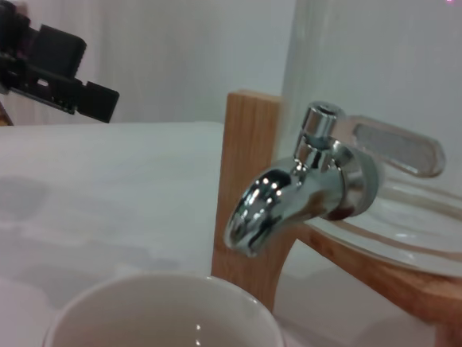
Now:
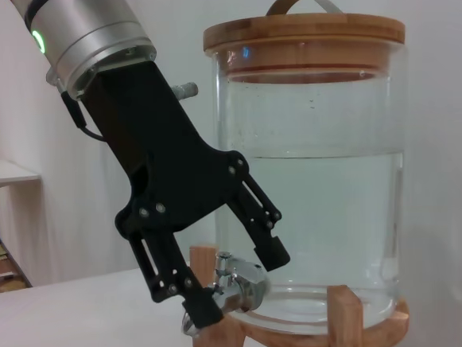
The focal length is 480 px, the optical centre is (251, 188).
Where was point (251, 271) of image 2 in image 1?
[366, 150]
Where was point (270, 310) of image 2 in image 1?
[379, 223]
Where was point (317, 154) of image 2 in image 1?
out of view
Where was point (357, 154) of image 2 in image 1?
out of view
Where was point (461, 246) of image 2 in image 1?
out of view
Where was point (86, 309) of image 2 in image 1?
[64, 165]
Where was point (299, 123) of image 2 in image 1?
out of view
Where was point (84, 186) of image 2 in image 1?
[75, 18]
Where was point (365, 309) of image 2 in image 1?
out of view
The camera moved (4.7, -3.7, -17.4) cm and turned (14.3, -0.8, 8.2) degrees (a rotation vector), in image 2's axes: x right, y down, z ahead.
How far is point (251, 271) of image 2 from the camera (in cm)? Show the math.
In image 1: (366, 150)
Lens distortion: small
With the camera's turn undone = (366, 150) rotated by (-14.3, 0.8, -8.2) degrees = (376, 253)
Shift in x = 376 − 251 = 125 px
Pixels from centre = 376 − 251 = 125 px
Depth = (focal length × move right − pixels from centre × move ahead) / shift = (480 × 4.7 − 125 × (-17.4)) / 125 = (2256 − (-2175)) / 125 = 4431 / 125 = 35.4 cm
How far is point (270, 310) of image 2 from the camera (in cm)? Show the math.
In image 1: (379, 223)
Lens distortion: small
With the camera's turn undone = (379, 223) rotated by (-14.3, 0.8, -8.2) degrees = (405, 328)
Shift in x = 405 − 270 = 135 px
Pixels from centre = 405 − 251 = 154 px
Depth = (focal length × move right − pixels from centre × move ahead) / shift = (480 × 4.7 − 154 × (-17.4)) / 135 = (2256 − (-2679.6)) / 135 = 4935.6 / 135 = 36.6 cm
